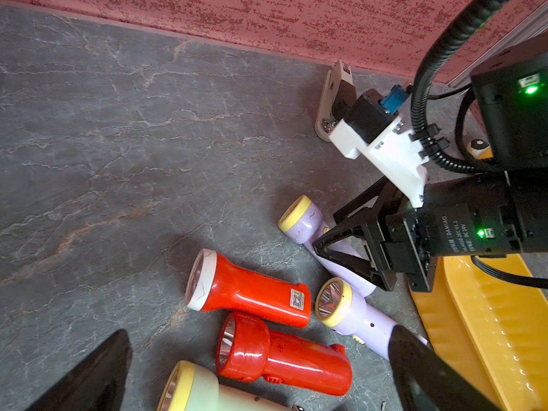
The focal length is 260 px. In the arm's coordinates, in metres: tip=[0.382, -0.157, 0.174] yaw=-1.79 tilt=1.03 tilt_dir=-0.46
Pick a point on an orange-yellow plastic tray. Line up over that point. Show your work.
Orange-yellow plastic tray: at (495, 330)
Spot straight below the gripper: (193, 346)
Gap right in the picture ≈ 0.414 m
Gap up in the picture ≈ 0.015 m
Picture right, in the arm's axes = (cos(yaw), sin(yaw)) = (cos(-1.79), sin(-1.79)) = (-0.217, -0.976)
Picture up, in the arm's axes = (-sin(yaw), cos(yaw)) = (0.976, -0.217)
Move = gap right * picture right + gap up * picture up = 0.414 * (-0.217, -0.976) + 0.015 * (0.976, -0.217) = (-0.075, -0.407) m
New position = tip + move = (0.382, -0.157) + (-0.075, -0.407) = (0.307, -0.564) m
Length of the move = sqrt((-0.075)^2 + (-0.407)^2) = 0.414 m
Lined up to begin with (within 0.02 m)? 0.414 >= 0.02, so no
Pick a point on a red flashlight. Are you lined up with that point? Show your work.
Red flashlight: at (256, 353)
Spot straight below the gripper: (193, 346)
Gap right in the picture ≈ 0.043 m
Gap up in the picture ≈ -0.006 m
Picture right, in the arm's axes = (cos(yaw), sin(yaw)) = (cos(-1.79), sin(-1.79)) = (-0.217, -0.976)
Picture up, in the arm's axes = (-sin(yaw), cos(yaw)) = (0.976, -0.217)
Move = gap right * picture right + gap up * picture up = 0.043 * (-0.217, -0.976) + (-0.006) * (0.976, -0.217) = (-0.015, -0.041) m
New position = tip + move = (0.382, -0.157) + (-0.015, -0.041) = (0.367, -0.198) m
Length of the move = sqrt((-0.015)^2 + (-0.041)^2) = 0.044 m
Lined up (within 0.02 m)? 0.044 >= 0.02, so no
